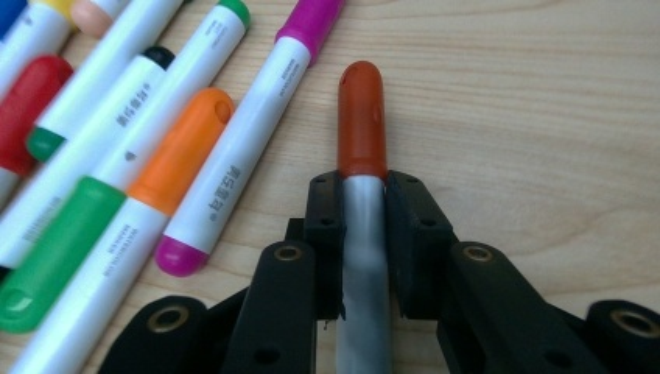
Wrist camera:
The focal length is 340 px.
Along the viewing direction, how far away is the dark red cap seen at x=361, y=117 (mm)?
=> 98 millimeters
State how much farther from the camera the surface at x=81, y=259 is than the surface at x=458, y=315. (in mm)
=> 33 millimeters
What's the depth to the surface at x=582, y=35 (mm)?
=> 138 millimeters
